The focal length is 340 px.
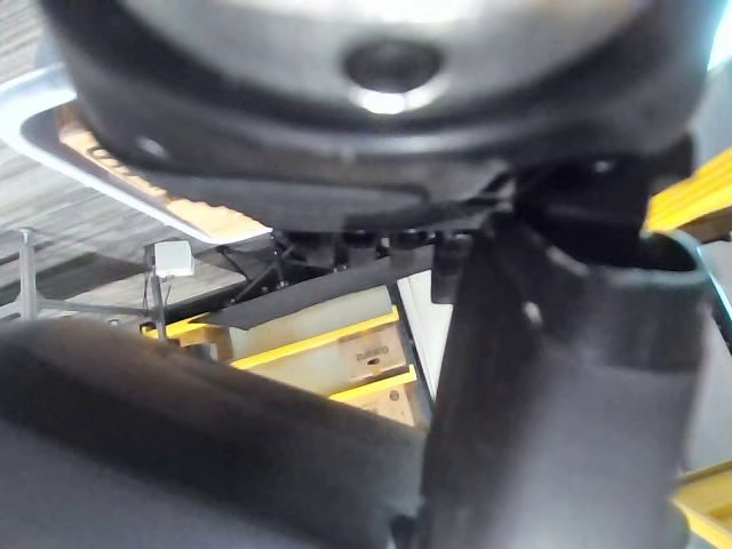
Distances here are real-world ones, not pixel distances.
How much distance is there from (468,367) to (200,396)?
0.056 meters

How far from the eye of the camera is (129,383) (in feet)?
0.211

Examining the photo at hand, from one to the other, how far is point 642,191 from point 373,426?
0.068 m

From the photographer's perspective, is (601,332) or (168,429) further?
(168,429)

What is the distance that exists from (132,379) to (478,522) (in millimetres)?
66

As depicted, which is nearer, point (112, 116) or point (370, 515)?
point (112, 116)

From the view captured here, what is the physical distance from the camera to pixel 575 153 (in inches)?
1.87

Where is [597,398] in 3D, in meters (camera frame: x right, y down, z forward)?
(0.027, 0.013, 0.044)

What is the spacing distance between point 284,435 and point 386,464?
22mm

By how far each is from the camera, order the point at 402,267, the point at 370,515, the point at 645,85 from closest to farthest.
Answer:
the point at 645,85 → the point at 370,515 → the point at 402,267

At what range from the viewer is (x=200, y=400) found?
7.2cm

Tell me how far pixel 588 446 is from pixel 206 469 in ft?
0.207

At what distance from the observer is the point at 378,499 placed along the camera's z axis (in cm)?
6.8

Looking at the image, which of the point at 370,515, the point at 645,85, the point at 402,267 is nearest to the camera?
the point at 645,85

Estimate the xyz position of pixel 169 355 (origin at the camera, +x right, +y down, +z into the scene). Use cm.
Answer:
(-4.6, 1.3, 7.5)

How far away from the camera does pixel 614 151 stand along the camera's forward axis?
4.8 centimetres

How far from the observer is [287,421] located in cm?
7.5

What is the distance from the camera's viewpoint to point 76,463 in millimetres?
58

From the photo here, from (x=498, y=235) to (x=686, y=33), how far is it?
0.031 metres

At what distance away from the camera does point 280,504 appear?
2.46 inches

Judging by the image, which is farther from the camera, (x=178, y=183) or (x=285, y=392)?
(x=285, y=392)

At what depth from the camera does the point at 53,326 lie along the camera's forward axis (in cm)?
6.4

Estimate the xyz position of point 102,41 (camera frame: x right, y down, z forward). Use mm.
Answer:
(-32, -29, 38)
